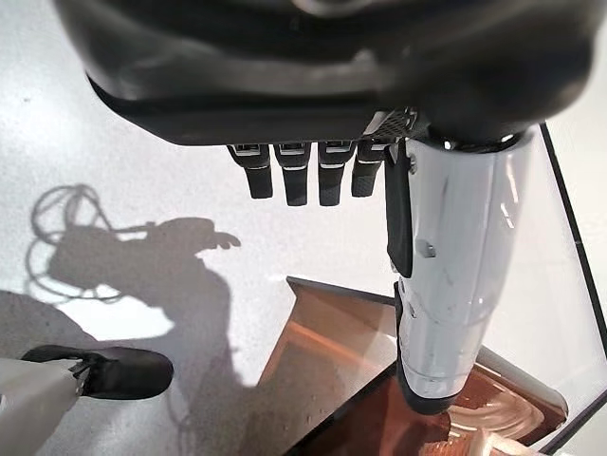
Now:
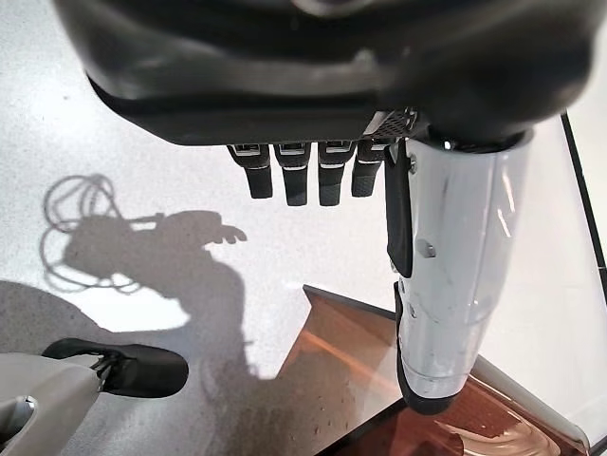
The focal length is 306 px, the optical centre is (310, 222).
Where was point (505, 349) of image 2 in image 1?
[490, 326]
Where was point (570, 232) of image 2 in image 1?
[547, 209]
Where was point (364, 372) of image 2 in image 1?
[353, 358]
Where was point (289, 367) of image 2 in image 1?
[277, 358]
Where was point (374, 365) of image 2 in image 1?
[362, 350]
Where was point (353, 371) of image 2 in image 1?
[341, 358]
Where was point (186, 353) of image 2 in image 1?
[170, 353]
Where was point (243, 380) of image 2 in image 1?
[231, 375]
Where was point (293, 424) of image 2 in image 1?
[284, 414]
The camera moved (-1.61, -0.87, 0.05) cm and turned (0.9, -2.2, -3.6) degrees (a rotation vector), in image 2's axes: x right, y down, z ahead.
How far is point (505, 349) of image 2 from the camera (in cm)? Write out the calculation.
In image 1: (490, 326)
Lens distortion: small
Corrected for the turn = (490, 326) rotated by (-0.9, 2.2, 3.6) degrees = (500, 346)
Parallax in x = 500 - 505 = -5 px, too small to triangulate
Depth by eye ~ 90.0 cm
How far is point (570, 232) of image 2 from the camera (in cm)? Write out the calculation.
In image 1: (547, 209)
Lens distortion: small
Corrected for the turn = (547, 209) rotated by (-0.9, 2.2, 3.6) degrees = (567, 229)
Parallax in x = 567 - 570 = -3 px, too small to triangulate
Depth by eye ~ 120.1 cm
